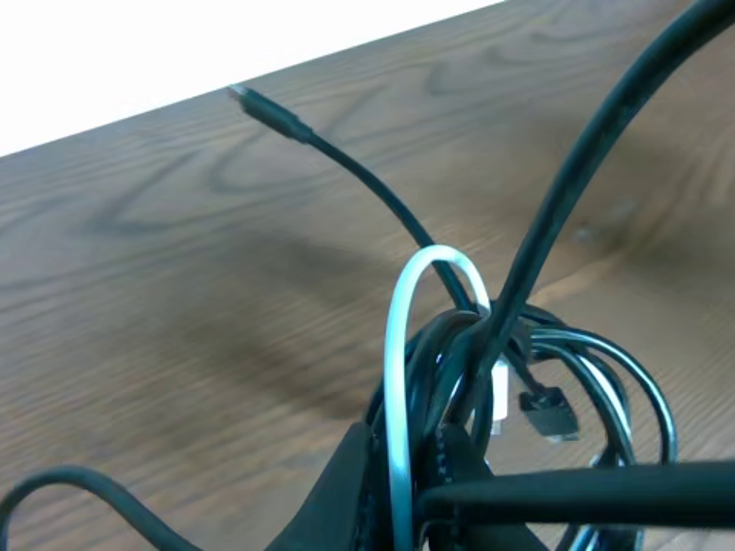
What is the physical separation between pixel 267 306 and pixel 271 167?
0.137 metres

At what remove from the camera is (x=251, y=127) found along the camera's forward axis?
1.555 ft

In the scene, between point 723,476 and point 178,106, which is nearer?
point 723,476

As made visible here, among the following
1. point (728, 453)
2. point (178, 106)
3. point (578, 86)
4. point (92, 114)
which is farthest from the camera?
point (578, 86)

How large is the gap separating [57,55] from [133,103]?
0.071m

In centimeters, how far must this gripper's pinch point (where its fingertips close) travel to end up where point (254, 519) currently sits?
26.5

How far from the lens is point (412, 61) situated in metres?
0.537

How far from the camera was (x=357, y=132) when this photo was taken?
1.581 feet

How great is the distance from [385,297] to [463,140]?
0.634 ft

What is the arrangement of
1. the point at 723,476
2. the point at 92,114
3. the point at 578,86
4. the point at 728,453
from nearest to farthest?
the point at 723,476 → the point at 728,453 → the point at 92,114 → the point at 578,86

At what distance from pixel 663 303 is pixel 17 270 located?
51.9 cm

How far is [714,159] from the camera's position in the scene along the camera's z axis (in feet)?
1.646

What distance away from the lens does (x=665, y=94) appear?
54.6 cm

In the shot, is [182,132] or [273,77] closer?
[182,132]

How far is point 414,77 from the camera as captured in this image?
0.525m

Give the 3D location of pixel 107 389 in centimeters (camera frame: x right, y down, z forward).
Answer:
(-17.6, 7.8, 35.2)

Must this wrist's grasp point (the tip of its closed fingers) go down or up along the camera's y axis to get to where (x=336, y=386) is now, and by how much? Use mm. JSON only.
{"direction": "down", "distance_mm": 46}

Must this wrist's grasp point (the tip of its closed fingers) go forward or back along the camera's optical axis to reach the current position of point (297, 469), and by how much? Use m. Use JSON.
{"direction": "forward", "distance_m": 0.239}

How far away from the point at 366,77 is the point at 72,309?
345 mm

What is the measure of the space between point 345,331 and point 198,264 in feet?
0.420

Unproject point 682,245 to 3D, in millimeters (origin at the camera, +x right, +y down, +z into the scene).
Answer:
(297, -28, 444)

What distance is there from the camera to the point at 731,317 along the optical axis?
410mm

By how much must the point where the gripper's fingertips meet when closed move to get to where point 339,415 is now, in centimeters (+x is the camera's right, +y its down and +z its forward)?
(-2.6, 6.5, 25.7)

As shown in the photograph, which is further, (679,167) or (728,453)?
(679,167)

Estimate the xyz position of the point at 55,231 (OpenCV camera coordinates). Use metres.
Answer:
(-0.243, -0.034, 0.408)

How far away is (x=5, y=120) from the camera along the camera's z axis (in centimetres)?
41.8

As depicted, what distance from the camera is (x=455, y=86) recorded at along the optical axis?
52.4 cm
